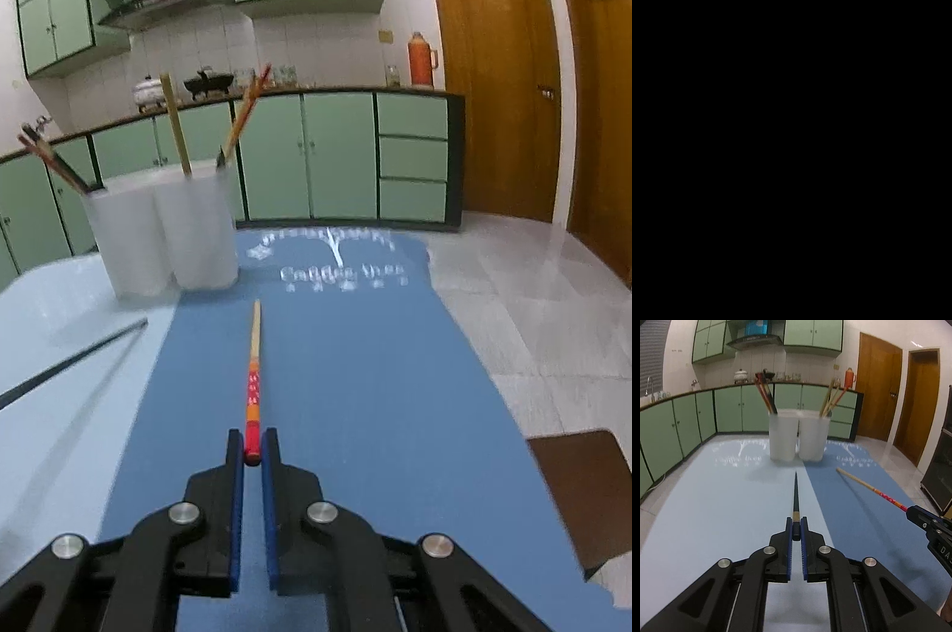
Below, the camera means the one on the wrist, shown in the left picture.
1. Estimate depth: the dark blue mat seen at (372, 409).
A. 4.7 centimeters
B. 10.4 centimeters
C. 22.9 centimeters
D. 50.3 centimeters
C.
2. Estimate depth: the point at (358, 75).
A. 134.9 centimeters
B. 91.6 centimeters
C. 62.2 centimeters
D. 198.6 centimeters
D.
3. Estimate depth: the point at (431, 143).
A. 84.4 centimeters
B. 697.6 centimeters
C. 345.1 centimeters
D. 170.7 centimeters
D.
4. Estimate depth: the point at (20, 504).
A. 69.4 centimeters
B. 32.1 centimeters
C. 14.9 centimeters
C.
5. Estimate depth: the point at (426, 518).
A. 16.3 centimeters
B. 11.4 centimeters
A.
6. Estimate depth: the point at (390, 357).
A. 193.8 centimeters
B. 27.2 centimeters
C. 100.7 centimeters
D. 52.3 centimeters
B.
